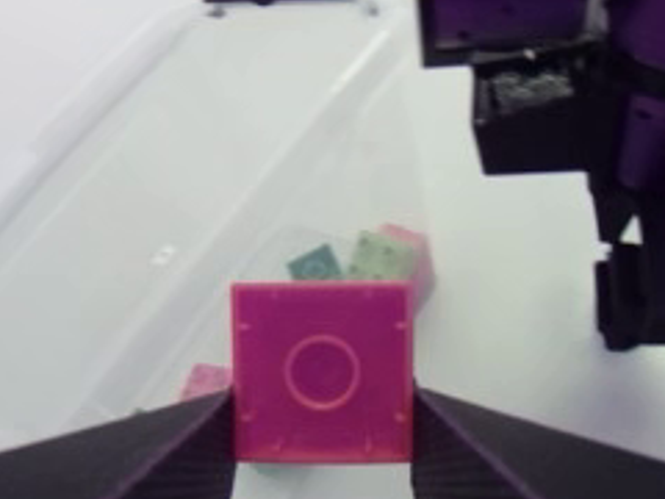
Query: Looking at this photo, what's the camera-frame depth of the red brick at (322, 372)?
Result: approximately 10.2 cm
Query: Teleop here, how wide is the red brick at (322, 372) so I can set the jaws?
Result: approximately 3.0 cm
